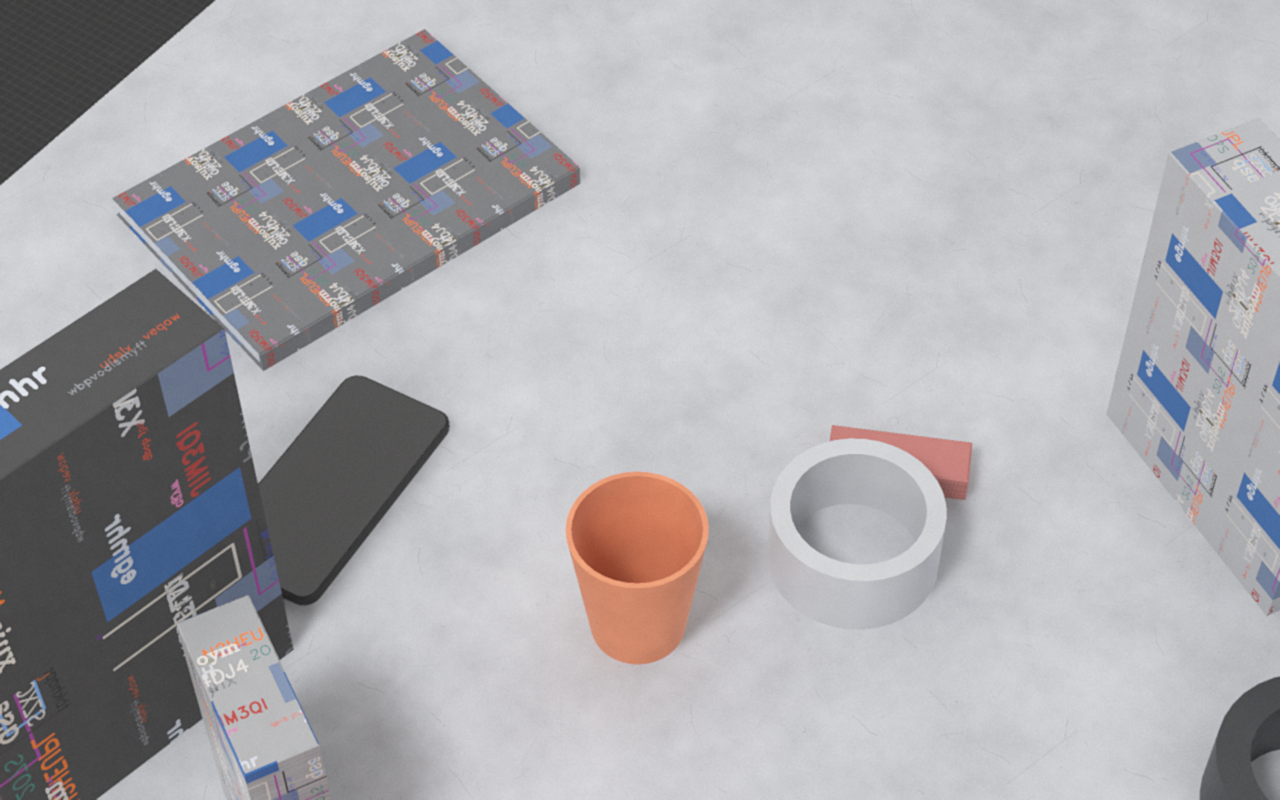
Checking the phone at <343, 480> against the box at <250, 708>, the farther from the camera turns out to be the phone.
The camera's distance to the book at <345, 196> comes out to 1.5 m.
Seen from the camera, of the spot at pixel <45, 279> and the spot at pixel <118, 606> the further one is the spot at pixel <45, 279>.
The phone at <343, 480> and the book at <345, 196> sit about 0.2 m from each other.
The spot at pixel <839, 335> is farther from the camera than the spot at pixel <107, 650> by 0.3 m.
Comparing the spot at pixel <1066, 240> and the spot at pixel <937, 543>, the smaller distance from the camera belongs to the spot at pixel <937, 543>.
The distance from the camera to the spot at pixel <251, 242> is 1.5 m.
